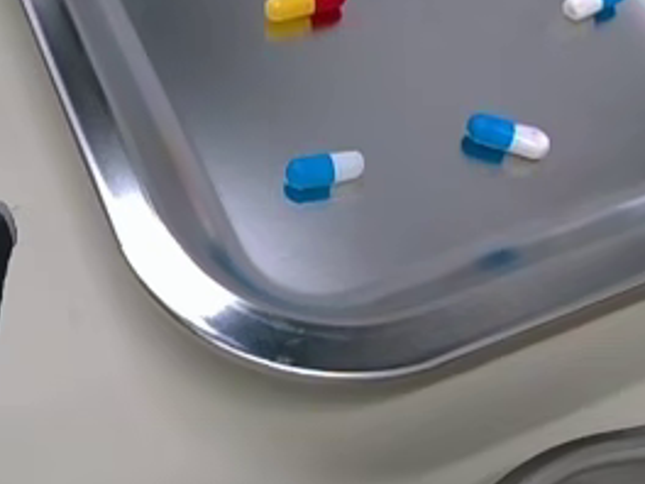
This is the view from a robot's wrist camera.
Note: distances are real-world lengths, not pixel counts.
The spot at (604, 455) to the spot at (634, 238), how far? roughly 5 cm
Find the distance between the spot at (113, 187) and the camera. Roughly 19 cm from the viewpoint.
Out of the spot at (294, 438) and the spot at (206, 191), which is closer in? That's the spot at (294, 438).
